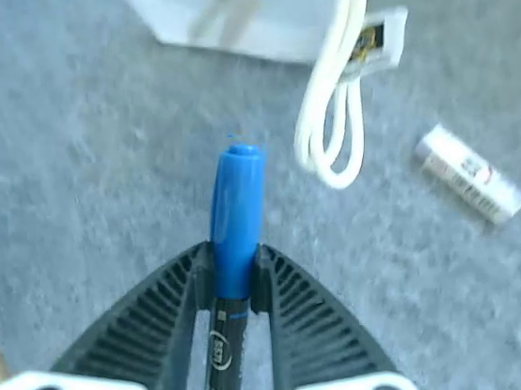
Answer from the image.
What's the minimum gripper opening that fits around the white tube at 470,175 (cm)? Around 2.3 cm, I'd say.
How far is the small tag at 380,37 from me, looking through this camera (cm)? 16.4 cm.
